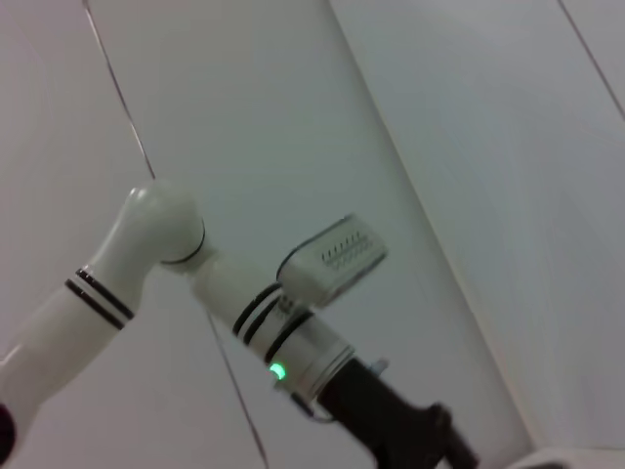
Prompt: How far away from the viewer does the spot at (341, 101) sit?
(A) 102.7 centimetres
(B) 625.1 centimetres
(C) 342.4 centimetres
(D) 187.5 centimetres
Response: (A)

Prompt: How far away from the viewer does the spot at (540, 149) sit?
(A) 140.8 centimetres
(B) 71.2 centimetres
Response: (B)

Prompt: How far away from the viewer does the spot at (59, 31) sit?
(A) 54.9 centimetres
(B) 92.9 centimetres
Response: (B)

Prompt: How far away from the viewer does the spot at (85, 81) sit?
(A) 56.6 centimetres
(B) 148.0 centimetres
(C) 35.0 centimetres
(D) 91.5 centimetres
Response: (D)

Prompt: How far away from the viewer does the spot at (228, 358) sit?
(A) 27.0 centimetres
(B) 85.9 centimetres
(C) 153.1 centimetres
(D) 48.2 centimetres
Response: (B)

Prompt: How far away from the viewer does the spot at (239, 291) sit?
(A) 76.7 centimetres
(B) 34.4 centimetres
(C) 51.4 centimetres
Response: (C)

